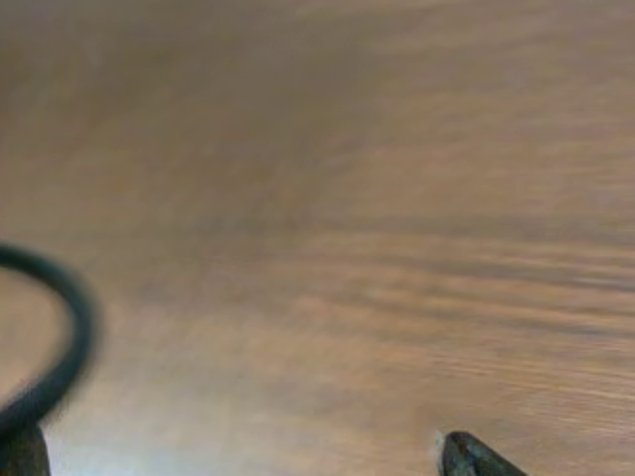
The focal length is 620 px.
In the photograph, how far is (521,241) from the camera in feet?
0.962

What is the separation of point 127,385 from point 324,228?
0.151 metres

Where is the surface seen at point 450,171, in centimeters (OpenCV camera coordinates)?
(6.4, -3.3, 31.3)

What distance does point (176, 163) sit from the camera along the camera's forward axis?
381 mm

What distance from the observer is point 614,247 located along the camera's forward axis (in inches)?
10.95

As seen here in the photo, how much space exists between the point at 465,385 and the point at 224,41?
24.9 centimetres

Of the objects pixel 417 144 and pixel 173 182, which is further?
pixel 173 182

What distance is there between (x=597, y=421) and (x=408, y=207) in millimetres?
124

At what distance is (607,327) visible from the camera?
0.272m

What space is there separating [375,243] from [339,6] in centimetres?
14.3

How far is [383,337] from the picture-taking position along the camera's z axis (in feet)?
1.009

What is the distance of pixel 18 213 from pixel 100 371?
144mm

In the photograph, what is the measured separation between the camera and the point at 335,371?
1.028ft

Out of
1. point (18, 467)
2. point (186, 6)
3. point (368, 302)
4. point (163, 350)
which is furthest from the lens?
point (186, 6)

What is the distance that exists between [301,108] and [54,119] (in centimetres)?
20.0

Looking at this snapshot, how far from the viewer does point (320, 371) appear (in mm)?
316

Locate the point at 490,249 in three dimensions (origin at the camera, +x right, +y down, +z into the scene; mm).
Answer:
(79, 5, 298)

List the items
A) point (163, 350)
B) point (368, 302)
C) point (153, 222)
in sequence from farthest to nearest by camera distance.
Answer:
point (153, 222)
point (163, 350)
point (368, 302)

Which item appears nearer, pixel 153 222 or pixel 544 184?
pixel 544 184

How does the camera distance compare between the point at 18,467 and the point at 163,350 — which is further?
the point at 163,350

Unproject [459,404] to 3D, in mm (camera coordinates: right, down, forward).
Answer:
(63, 75, 288)

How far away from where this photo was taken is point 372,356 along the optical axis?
308 mm

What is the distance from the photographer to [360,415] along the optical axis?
30.3 centimetres
